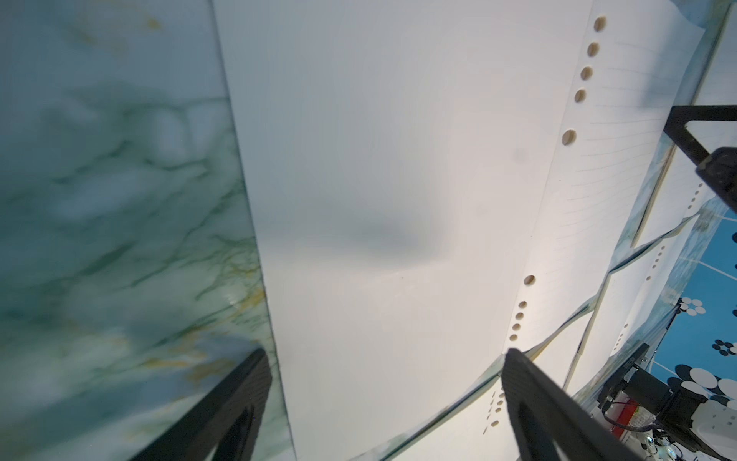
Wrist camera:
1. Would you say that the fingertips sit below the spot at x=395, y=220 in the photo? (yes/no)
Yes
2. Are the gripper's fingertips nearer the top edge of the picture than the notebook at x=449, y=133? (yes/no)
No
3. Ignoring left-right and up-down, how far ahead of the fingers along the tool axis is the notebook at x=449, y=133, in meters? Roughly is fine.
Roughly 0.04 metres
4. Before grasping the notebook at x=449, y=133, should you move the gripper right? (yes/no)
Yes
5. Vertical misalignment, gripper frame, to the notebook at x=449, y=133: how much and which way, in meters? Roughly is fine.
0.07 metres up
